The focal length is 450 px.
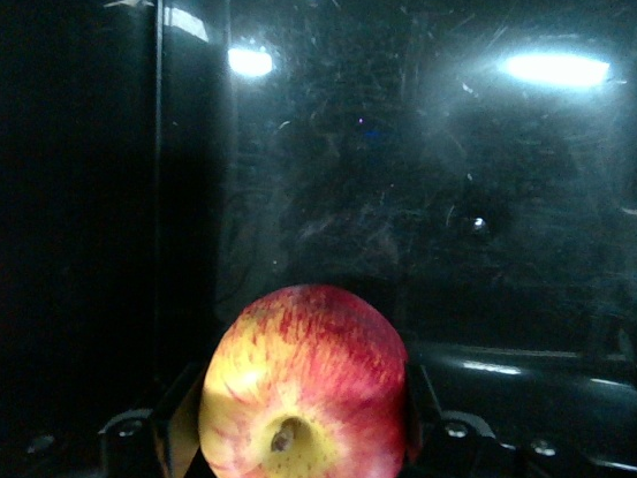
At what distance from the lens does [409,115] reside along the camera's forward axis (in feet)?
0.61

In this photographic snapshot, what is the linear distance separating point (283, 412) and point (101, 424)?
116mm

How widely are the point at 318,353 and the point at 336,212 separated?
0.09 meters

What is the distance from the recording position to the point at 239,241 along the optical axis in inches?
8.45

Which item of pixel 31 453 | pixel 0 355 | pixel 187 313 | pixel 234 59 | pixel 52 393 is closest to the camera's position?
pixel 31 453

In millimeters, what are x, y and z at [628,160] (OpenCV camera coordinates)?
(127, -32, 177)

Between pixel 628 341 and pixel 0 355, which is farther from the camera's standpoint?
pixel 628 341

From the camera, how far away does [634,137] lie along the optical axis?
0.17 m

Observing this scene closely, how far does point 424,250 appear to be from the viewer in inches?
7.91

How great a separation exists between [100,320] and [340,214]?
11.2 cm

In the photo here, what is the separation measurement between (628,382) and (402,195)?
0.14 metres

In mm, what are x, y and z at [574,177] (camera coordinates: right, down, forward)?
(108, -26, 183)

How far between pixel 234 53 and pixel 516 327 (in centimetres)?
17.6

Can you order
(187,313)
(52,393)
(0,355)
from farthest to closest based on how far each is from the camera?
1. (187,313)
2. (52,393)
3. (0,355)

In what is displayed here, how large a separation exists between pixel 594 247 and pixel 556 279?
0.02 m

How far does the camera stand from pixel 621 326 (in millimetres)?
194

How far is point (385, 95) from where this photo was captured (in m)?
0.19

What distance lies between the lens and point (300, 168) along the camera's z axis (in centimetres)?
20.1

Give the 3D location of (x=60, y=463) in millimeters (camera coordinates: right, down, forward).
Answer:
(-60, 52, 106)

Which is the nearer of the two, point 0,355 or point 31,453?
point 31,453

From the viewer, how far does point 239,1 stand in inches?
7.38

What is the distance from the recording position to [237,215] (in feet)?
0.69

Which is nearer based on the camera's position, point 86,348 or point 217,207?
point 86,348
